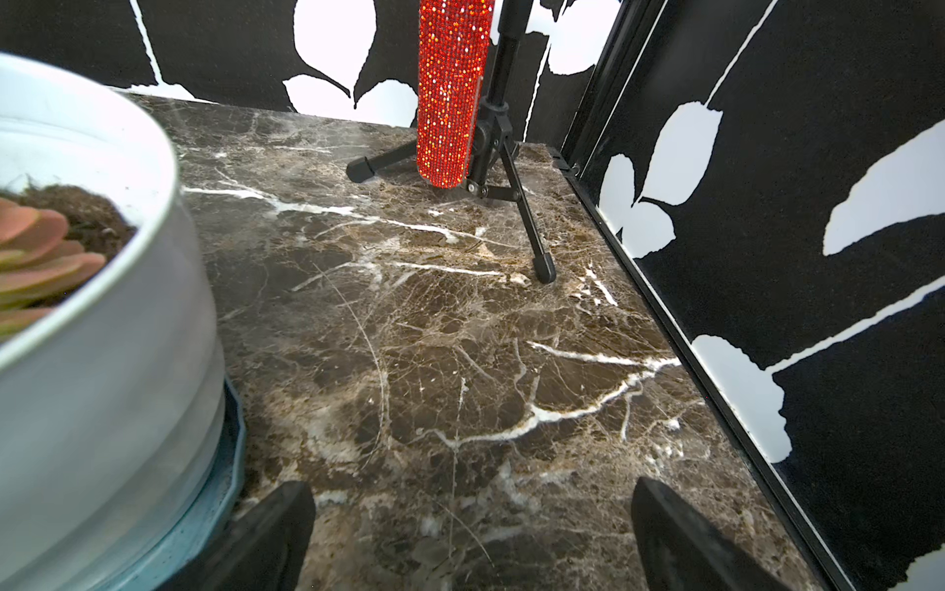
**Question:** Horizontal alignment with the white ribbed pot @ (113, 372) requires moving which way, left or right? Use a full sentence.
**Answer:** To bring the tool in line with the white ribbed pot, nudge it left.

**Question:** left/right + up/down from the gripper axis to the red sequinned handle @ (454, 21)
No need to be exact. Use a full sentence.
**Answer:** The horizontal and vertical correction to target the red sequinned handle is 1 centimetre left and 13 centimetres up.

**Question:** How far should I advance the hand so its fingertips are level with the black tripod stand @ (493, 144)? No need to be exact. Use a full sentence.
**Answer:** Along the tool axis, the black tripod stand sits beyond the tool tip by 22 centimetres.

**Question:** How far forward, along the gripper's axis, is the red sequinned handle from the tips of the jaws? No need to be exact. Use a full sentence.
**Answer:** Counting only the direction the gripper points, the red sequinned handle is ahead of the jaw tips by 14 centimetres.

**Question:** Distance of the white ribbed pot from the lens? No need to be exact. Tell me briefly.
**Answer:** The depth of the white ribbed pot is 6 centimetres.

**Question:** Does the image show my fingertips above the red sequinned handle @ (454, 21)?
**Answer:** No.

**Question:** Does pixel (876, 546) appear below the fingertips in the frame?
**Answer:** Yes.

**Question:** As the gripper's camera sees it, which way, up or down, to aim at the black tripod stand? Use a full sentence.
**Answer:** From the wrist cam's viewpoint, getting the tool on the black tripod stand means going up.

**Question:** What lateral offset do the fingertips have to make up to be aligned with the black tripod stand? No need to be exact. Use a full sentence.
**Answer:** The TCP must translate sideways to align with the black tripod stand, by 2 centimetres right.

